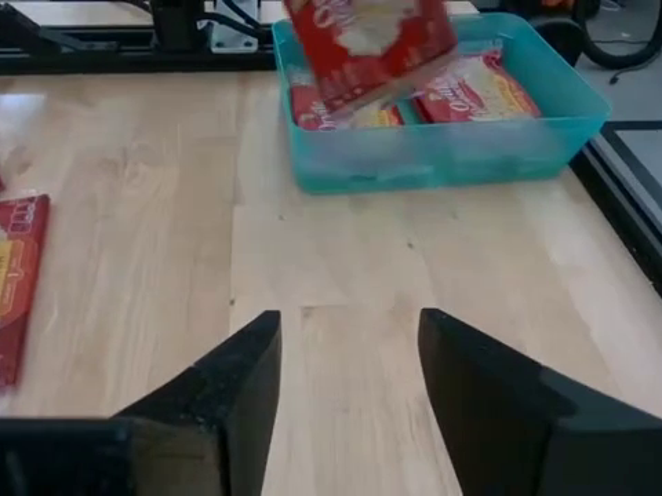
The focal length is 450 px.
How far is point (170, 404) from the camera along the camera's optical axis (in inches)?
2.35

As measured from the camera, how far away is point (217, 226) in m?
0.335

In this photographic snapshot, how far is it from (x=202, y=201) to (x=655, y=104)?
2.435m

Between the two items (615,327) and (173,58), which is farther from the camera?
(173,58)

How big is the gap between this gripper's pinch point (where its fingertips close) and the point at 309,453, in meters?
0.157

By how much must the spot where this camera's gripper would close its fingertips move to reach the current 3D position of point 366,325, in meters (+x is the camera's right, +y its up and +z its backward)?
(0.018, -0.031, -0.180)

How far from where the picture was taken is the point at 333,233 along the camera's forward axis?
1.113 feet

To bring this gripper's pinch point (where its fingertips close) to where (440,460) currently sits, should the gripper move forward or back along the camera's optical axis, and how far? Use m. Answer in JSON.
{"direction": "forward", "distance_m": 0.130}

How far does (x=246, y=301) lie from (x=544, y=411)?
24.9 cm

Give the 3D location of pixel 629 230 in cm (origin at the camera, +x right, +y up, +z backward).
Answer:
(22.6, 1.3, -34.8)

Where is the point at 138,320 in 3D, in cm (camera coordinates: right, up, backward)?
(-12.4, -4.6, -27.8)

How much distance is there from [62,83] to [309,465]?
44.8 cm

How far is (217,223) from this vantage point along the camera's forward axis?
0.337 m

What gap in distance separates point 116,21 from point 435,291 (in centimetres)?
50.3

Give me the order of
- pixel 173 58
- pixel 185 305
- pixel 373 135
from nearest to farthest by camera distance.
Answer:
pixel 185 305
pixel 373 135
pixel 173 58

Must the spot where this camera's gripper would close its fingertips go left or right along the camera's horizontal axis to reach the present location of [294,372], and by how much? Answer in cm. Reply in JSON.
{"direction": "left", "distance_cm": 2.6}

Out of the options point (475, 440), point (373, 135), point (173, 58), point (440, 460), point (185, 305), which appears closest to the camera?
point (475, 440)

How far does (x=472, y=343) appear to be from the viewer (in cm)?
8.5

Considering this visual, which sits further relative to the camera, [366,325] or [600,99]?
[600,99]

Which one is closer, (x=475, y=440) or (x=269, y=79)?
(x=475, y=440)

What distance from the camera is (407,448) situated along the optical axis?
0.243m

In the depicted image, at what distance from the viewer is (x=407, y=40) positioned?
26.9 centimetres

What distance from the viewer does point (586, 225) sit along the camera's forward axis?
364 millimetres

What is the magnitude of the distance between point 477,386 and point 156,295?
25.7 centimetres

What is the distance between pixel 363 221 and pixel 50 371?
0.234 meters

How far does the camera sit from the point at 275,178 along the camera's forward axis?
375 mm

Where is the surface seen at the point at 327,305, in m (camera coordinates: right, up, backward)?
(-0.003, -0.038, -0.298)
